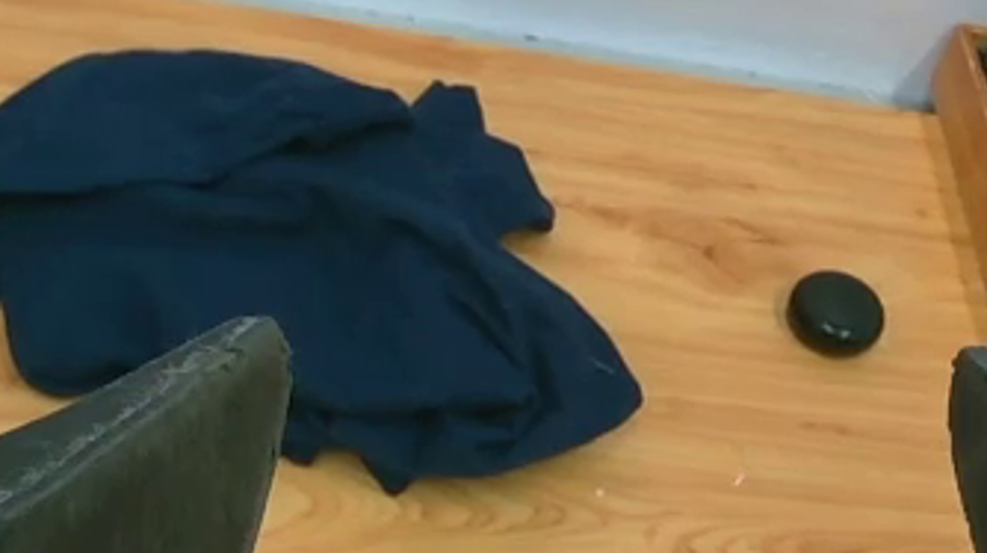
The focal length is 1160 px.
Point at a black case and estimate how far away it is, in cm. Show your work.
Pixel: (837, 311)
Edge pixels: (787, 313), (885, 313)
Apparent size = 885 - 787 = 98 px
Physical size: about 5.0 cm
Depth = focal length * physical size / apparent size = 1160 * 5.0 / 98 = 59.2 cm
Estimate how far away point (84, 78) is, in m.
0.550
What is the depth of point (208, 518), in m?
0.124
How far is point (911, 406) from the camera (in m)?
0.565
